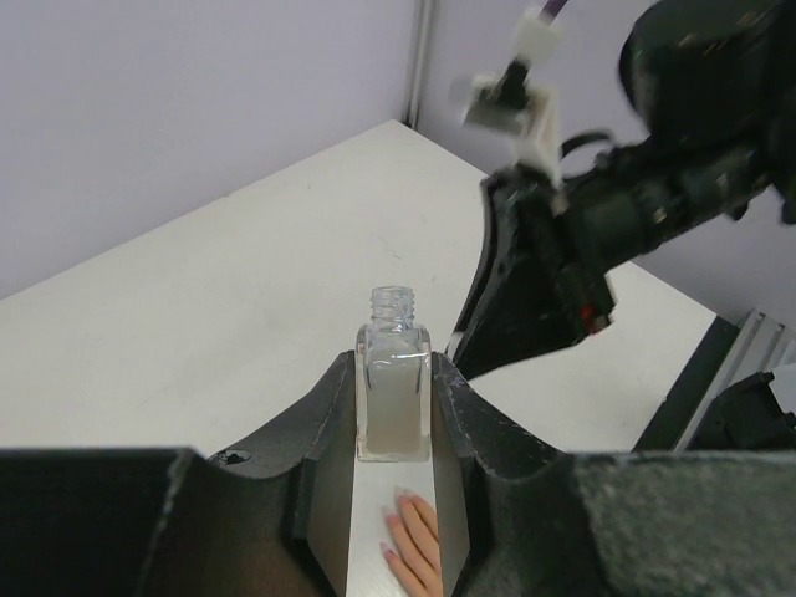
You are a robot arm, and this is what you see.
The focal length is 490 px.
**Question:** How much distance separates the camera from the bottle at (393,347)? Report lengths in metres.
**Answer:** 0.127

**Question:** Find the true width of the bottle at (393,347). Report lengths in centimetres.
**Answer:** 1.9

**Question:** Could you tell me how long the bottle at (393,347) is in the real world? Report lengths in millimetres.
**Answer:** 48

